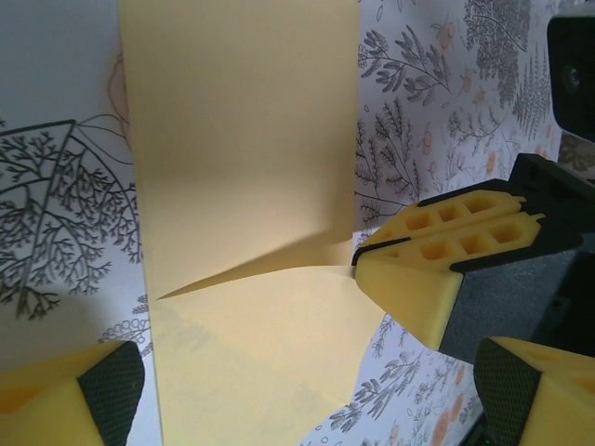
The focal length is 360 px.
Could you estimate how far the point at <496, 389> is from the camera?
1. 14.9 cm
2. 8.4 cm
2
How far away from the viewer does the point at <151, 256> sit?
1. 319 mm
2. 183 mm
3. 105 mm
3
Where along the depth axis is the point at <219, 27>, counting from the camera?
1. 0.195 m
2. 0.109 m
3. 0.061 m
2
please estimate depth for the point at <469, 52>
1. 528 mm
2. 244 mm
2
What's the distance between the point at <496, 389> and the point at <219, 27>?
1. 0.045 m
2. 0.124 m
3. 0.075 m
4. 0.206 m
2
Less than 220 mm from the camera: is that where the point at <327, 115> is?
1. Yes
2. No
1
